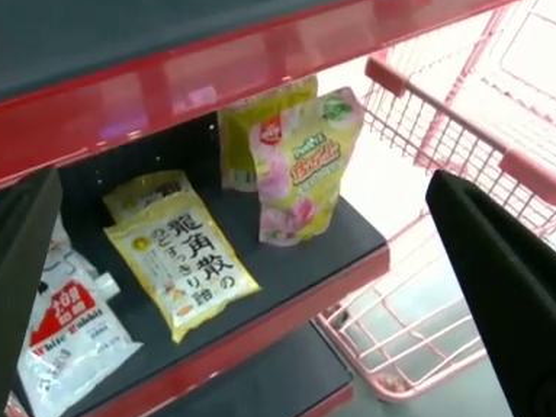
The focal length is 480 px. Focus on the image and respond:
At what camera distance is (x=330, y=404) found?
96.5cm

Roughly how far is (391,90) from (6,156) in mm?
522

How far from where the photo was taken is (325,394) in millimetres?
951

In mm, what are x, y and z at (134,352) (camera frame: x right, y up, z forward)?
(-170, -170, 544)

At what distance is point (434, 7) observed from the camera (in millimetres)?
361

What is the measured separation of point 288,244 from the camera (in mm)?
685

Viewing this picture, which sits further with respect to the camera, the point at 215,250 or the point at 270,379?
the point at 270,379

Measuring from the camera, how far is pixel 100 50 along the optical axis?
0.240m

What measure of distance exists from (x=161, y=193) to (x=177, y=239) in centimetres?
9.7

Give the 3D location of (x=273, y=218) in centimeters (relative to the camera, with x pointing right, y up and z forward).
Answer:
(-0.8, -1.4, 64.6)

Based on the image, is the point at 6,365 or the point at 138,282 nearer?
the point at 6,365

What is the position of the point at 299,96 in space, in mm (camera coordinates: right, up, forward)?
(28, 158, 684)

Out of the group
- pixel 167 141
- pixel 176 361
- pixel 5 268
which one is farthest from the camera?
pixel 167 141

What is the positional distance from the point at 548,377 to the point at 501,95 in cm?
89.1

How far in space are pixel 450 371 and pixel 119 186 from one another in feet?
2.434

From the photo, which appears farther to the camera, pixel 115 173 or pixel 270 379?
pixel 270 379

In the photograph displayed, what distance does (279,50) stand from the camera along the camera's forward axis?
0.291 m

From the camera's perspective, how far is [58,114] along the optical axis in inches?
8.99

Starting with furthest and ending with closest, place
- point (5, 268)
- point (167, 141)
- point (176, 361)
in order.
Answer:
point (167, 141), point (176, 361), point (5, 268)

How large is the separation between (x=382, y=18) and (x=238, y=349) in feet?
1.410

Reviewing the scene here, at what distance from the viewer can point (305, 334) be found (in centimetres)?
102.1

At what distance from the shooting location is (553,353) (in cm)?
8.8

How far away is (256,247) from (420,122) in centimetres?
28.7
